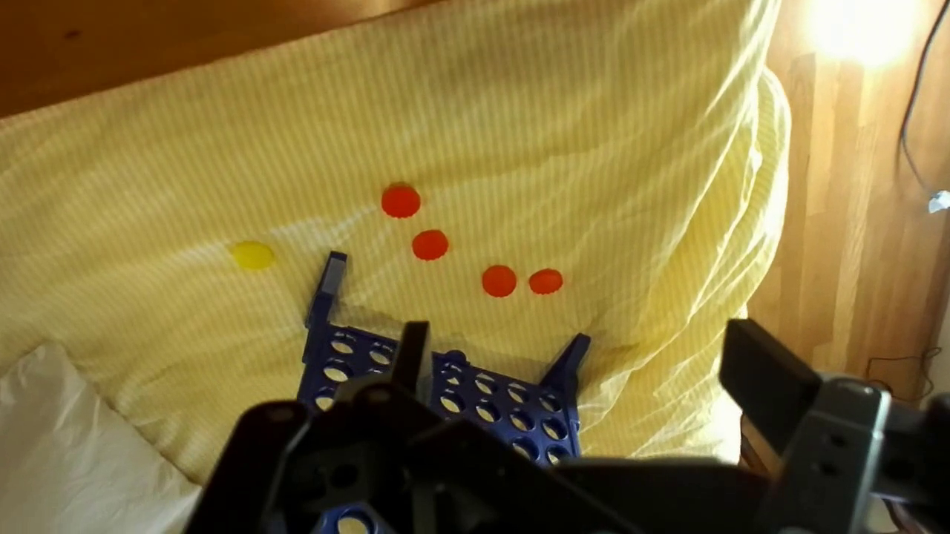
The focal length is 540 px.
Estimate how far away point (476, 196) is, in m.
0.462
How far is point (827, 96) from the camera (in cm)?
131.5
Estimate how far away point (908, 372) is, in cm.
187.6
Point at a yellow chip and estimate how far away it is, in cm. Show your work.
Pixel: (251, 254)
Endpoints: (231, 255), (274, 255)
Span in pixels = 274 − 231 = 43 px
True span ≈ 3.6 cm
Distance = focal length × true span / span in pixels = 540 × 3.6 / 43 = 45.2 cm
